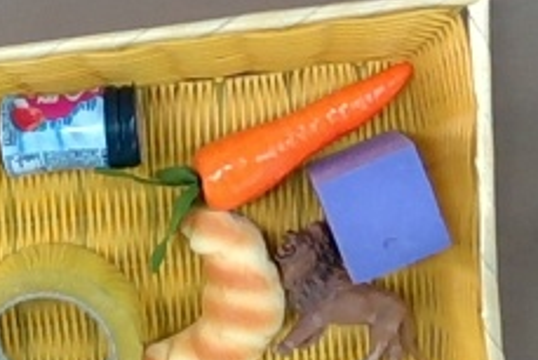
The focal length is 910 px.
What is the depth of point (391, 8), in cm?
48.2
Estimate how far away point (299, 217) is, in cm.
55.7
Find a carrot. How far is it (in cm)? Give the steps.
Position in the image: (247, 163)
Endpoints: (182, 192), (413, 70)
Apparent size = √((413 − 182)² + (192 − 70)²) = 261 px
True size ≈ 15.4 cm
Distance from the camera = focal length × true size ÷ apparent size = 910 × 15.4 ÷ 261 = 53.7 cm
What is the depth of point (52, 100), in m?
0.52
